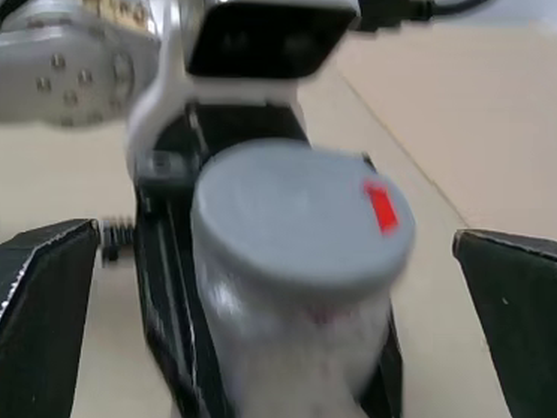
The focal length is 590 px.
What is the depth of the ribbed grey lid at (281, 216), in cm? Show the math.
Physical span ~ 4.3 cm
Endpoints: (195, 198), (410, 244)
Span in the image = sqrt((410 - 195)**2 + (244 - 198)**2) = 220 px
Depth = focal length * physical span / span in the image = 590 * 4.3 / 220 = 11.5 cm
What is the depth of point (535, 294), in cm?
8.2
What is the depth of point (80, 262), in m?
0.093
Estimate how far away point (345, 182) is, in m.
0.124
